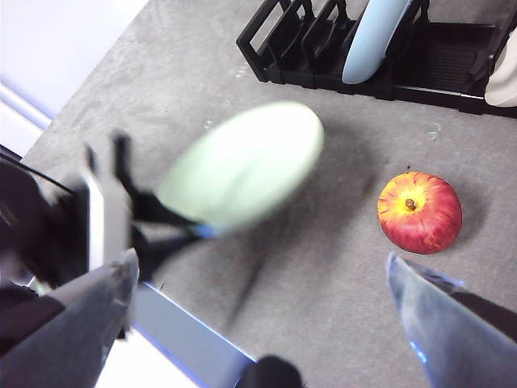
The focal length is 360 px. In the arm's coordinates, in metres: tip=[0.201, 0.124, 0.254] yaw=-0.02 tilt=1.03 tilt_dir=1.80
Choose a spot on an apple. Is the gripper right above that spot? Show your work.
Apple: pixel (419, 212)
Going straight down, the gripper lands at: (369, 373)
Error right in the picture ~ 0.069 m
Error up in the picture ~ 0.109 m
Picture right, in the arm's axes = (cos(yaw), sin(yaw)) = (cos(-0.02), sin(-0.02)) = (1.000, -0.020)
Picture up, in the arm's axes = (-sin(yaw), cos(yaw)) = (0.020, 1.000)
Move = error right * picture right + error up * picture up = 0.069 * (1.000, -0.020) + 0.109 * (0.020, 1.000) = (0.071, 0.108) m
Target = tip + move = (0.201, 0.124) + (0.071, 0.108) = (0.272, 0.232) m
Length of the move = sqrt(0.071**2 + 0.108**2) = 0.129 m
Lined up (within 0.02 m)? 0.129 >= 0.02, so no
